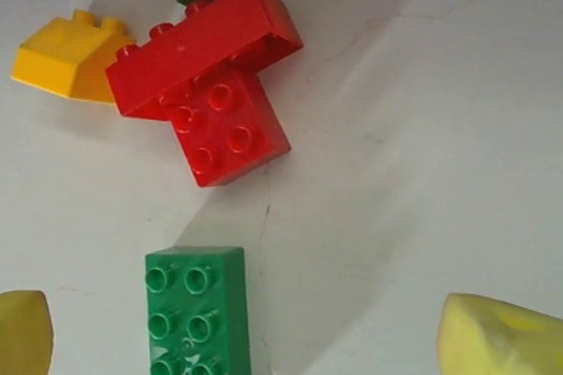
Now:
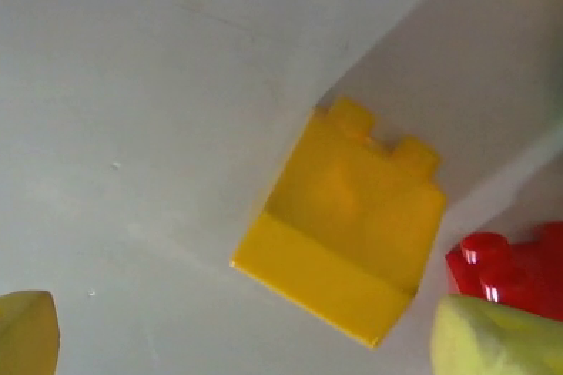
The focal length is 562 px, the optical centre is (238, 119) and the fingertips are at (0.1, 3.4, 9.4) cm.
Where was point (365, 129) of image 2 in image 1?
[88, 20]
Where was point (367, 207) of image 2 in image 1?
[68, 39]
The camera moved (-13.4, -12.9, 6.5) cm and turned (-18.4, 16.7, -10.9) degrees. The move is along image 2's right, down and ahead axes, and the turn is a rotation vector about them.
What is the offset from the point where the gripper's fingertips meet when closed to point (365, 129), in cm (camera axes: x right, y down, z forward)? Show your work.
Match in image 1: (88, 20)
Lens distortion: small
Without the rotation = (88, 20) rotated by (18.4, -16.7, 10.9) degrees = (-97, -271)
Parallax in x = -97 - 365 = -462 px
Pixels from centre = -97 - 238 = -335 px
Depth = (focal length * move right - pixels from centre * move ahead) / parallax = (562 * (-13.4) - (-335) * 6.5) / (-462) = (-7530.8 - (-2177.5)) / (-462) = -5353.3 / (-462) = 11.6 cm
Right of the camera = (x - centre x) * depth / focal length = (365 - 238) * 11.6 / 562 = 2.6 cm
Down from the camera = (y - centre y) * depth / focal length = (129 - 119) * 11.6 / 562 = 0.2 cm
Offset = (right, down, depth) - fingertips = (2.6, 0.2, 11.6) - (0.1, 3.4, 9.4) = (2.5, -3.2, 2.2) cm
Between the fingers? no
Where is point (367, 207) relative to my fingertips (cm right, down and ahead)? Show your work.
Match in image 1: (68, 39)
Lens distortion: small
Without the rotation = (68, 39) rotated by (18.4, -16.7, 10.9) degrees = (-127, -252)
Parallax in x = -127 - 367 = -494 px
Pixels from centre = -127 - 238 = -365 px
Depth = (focal length * move right - pixels from centre * move ahead) / parallax = (562 * (-13.4) - (-365) * 6.5) / (-494) = (-7530.8 - (-2372.5)) / (-494) = -5158.3 / (-494) = 10.4 cm
Right of the camera = (x - centre x) * depth / focal length = (367 - 238) * 10.4 / 562 = 2.4 cm
Down from the camera = (y - centre y) * depth / focal length = (207 - 119) * 10.4 / 562 = 1.6 cm
Offset = (right, down, depth) - fingertips = (2.4, 1.6, 10.4) - (0.1, 3.4, 9.4) = (2.3, -1.8, 1.0) cm
Between the fingers? no
